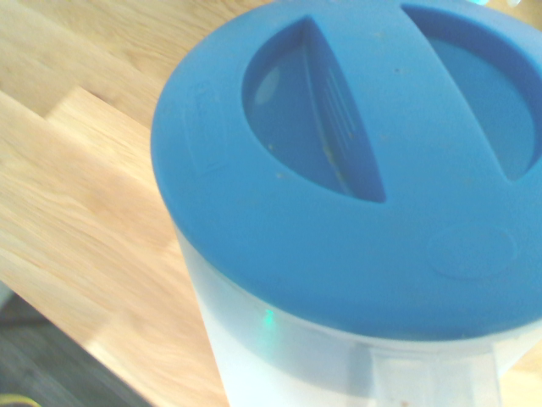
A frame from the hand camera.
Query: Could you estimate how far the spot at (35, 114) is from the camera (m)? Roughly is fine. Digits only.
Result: 0.53
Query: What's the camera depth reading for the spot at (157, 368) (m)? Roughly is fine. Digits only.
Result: 0.44
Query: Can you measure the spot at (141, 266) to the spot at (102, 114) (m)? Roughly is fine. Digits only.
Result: 0.17
